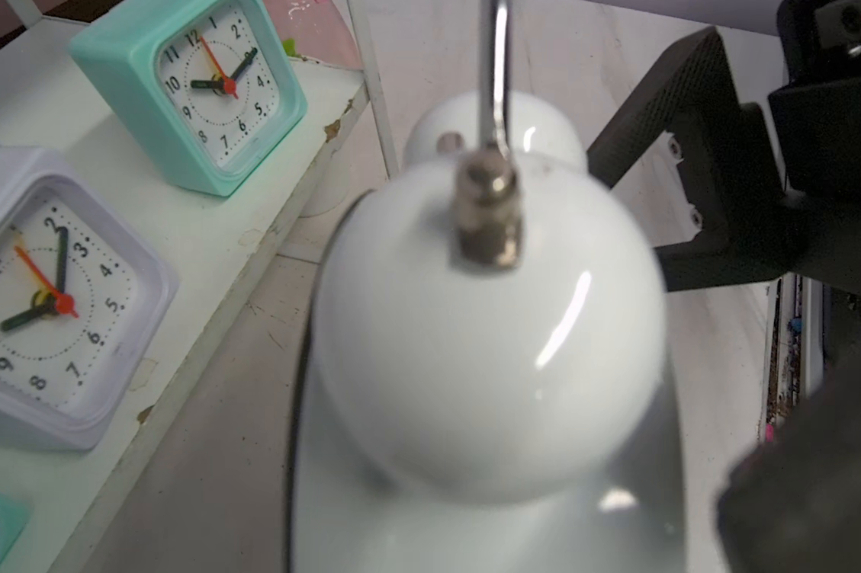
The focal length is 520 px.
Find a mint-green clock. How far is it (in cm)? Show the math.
Location: (184, 62)
Endpoints: (131, 131), (270, 23)
Size in pixels = √((270 − 131)² + (131 − 23)²) = 176 px
Actual size ≈ 6.5 cm
Distance from the camera = focal length × actual size ÷ size in pixels = 520 × 6.5 ÷ 176 = 19.2 cm
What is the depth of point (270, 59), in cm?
21.6
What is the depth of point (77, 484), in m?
0.15
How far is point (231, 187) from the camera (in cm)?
20.7
